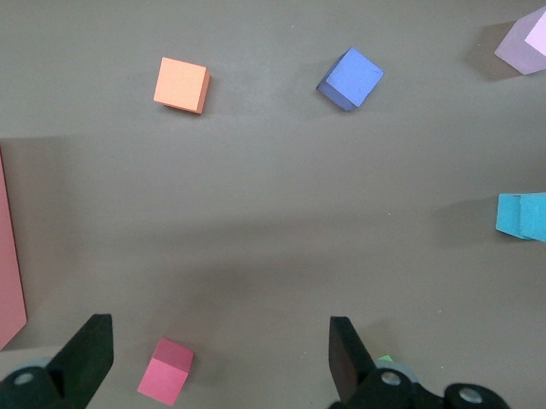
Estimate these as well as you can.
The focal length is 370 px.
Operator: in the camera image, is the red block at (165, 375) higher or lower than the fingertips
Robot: lower
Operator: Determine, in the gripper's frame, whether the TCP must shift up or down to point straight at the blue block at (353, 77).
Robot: up
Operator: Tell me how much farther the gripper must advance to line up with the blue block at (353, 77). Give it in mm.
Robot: 350 mm
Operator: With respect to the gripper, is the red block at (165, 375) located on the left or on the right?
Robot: left
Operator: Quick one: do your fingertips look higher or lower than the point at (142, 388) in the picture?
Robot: higher
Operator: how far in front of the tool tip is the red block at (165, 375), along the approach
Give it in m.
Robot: 0.355 m
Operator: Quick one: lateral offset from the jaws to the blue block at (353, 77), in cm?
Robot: right: 15.5 cm
